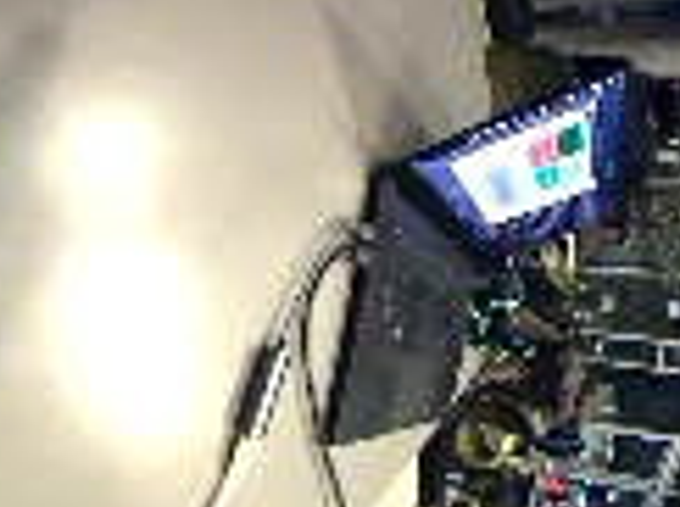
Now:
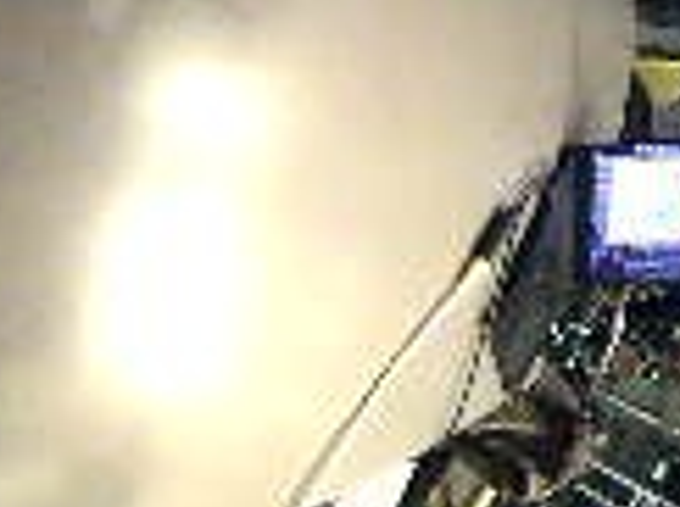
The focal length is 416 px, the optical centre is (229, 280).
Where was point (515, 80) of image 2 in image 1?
[205, 194]
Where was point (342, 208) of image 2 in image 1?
out of view
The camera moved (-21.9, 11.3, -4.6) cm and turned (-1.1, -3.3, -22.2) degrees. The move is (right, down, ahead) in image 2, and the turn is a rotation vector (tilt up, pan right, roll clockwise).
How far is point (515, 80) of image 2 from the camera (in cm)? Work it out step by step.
Match in image 1: (205, 194)
Lens distortion: too large to triangulate
Depth by eye ≈ 28.4 cm
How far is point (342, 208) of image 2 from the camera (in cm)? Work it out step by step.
Match in image 1: out of view, so can't triangulate
Depth by eye ≈ 20.5 cm
